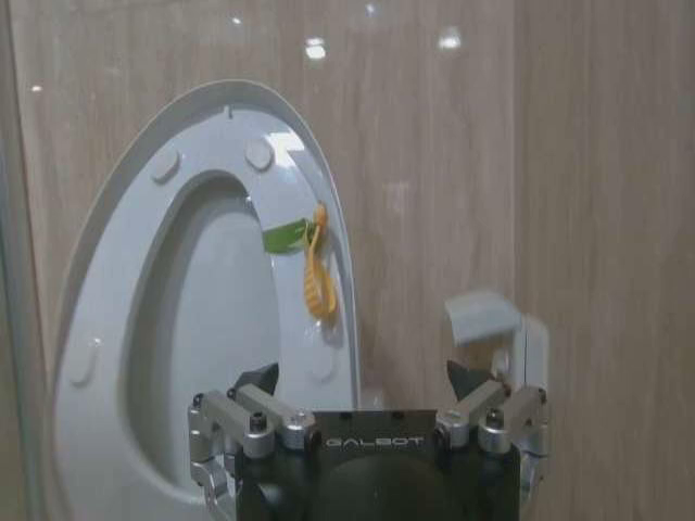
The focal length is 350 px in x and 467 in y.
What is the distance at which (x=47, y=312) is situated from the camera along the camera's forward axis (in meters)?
0.82

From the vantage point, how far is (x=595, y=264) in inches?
17.61

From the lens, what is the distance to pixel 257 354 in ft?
1.53

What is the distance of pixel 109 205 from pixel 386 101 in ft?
1.67

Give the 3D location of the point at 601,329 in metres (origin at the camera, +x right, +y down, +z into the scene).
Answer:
(0.319, 0.061, 0.438)

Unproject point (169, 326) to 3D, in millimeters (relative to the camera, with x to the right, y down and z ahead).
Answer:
(-248, 63, 477)

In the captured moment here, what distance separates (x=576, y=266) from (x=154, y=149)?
609 mm

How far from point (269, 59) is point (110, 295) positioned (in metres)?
0.47

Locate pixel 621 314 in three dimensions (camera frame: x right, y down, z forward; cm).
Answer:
(31.5, 4.3, 39.9)

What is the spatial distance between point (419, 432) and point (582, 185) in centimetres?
46.1

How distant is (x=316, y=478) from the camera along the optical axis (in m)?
0.12

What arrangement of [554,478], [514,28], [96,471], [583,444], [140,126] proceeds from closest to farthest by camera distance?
[96,471] → [583,444] → [554,478] → [514,28] → [140,126]

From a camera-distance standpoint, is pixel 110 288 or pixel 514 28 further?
pixel 514 28

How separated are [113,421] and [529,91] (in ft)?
2.44

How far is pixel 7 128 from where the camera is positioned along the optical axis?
2.533 feet

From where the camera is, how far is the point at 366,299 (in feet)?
2.48

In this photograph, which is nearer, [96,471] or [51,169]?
[96,471]

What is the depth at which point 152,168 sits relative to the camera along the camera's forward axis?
1.505ft

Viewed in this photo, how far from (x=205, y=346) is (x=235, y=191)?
0.17m

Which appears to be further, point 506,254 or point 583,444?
point 506,254

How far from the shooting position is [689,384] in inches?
12.35

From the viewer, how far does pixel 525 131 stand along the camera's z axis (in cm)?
64.7

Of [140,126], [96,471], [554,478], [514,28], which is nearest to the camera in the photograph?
[96,471]
